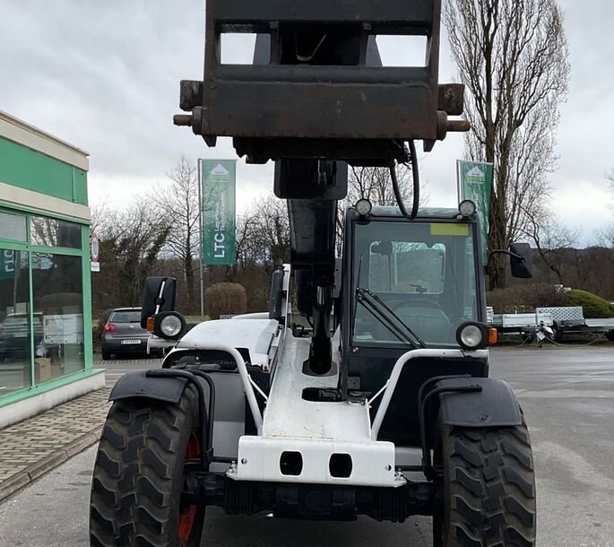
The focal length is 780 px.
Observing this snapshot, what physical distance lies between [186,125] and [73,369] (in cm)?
988

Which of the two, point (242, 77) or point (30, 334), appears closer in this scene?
point (242, 77)

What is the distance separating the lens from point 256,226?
40683 mm

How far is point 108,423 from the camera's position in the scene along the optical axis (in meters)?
4.43

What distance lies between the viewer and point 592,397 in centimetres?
1398

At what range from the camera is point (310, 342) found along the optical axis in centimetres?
620

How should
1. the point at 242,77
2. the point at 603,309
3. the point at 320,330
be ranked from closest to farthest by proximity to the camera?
the point at 242,77 < the point at 320,330 < the point at 603,309

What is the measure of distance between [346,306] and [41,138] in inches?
284

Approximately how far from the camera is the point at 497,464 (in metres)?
4.10

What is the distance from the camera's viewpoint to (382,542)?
5636 millimetres

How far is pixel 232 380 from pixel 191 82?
262 centimetres

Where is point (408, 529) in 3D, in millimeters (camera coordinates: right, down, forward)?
(764, 1932, 5948)

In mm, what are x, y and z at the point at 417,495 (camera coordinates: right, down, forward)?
(611, 1231, 4369)

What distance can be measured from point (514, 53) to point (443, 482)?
96.8 feet

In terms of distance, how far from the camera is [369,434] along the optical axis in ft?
15.1

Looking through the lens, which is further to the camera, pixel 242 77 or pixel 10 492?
pixel 10 492

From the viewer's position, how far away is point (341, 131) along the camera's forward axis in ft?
11.0

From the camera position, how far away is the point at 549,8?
102ft

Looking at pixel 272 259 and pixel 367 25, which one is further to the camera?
pixel 272 259

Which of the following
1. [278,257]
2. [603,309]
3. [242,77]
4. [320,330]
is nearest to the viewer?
[242,77]

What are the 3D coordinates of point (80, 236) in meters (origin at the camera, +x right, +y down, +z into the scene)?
(-3.70, -0.61, 12.68)

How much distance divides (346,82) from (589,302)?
91.7 feet

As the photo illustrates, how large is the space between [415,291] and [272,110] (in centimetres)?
253
